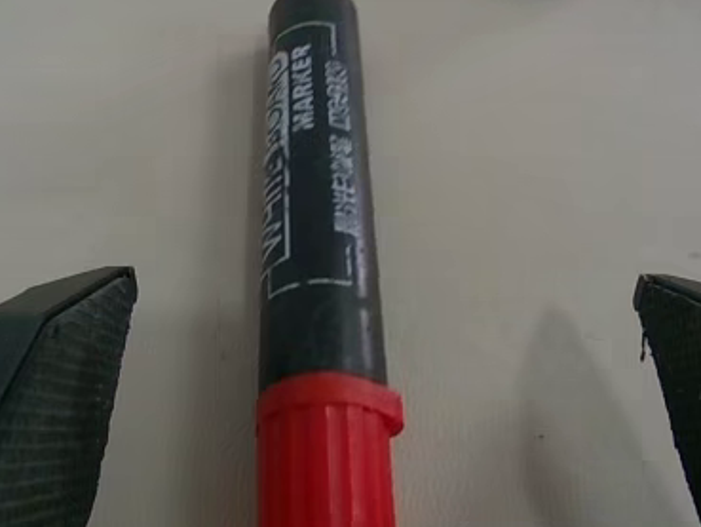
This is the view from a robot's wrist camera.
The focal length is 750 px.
**Quick one: depth of pixel <306, 429>? No need to be exact. Say it as you would aloud.**
nine centimetres

**How far does the camera sit from the red marker near <322, 307>? No need to be exact. Say it as you would aloud.**
eleven centimetres

**Can you measure the red marker near <322, 307> to pixel <158, 505>? No need to be exact. Say it as you would aloud.**
three centimetres

**Please tell me the depth of pixel <646, 444> as seen from the camera. No need to be exact. Say it as you would aloud.**
eleven centimetres

**When you look at this photo, can you tell me which of the two, pixel <158, 505> or pixel <185, 307>, is positioned farther away from the camera that took it?**
pixel <185, 307>

**What's the as-the-crow-flies distance from pixel <139, 187> to pixel <439, 233>? No need to be exact. Say it as you would aloud.**
five centimetres

